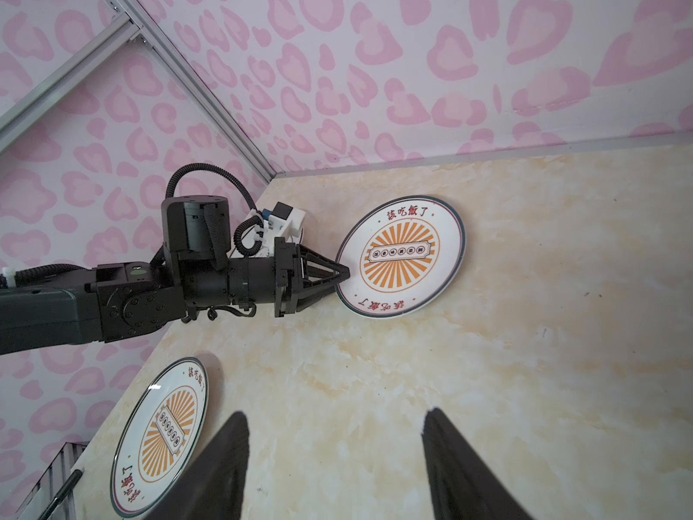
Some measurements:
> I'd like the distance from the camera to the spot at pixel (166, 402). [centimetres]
approx. 47.0 centimetres
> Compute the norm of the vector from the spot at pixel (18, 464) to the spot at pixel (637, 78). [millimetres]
approx. 1096 millimetres
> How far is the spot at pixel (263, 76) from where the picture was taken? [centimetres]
approx. 54.8 centimetres
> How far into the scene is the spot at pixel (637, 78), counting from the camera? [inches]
approx. 12.0 inches
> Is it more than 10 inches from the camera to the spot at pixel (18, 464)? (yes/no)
yes
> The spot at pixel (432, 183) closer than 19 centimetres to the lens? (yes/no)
no
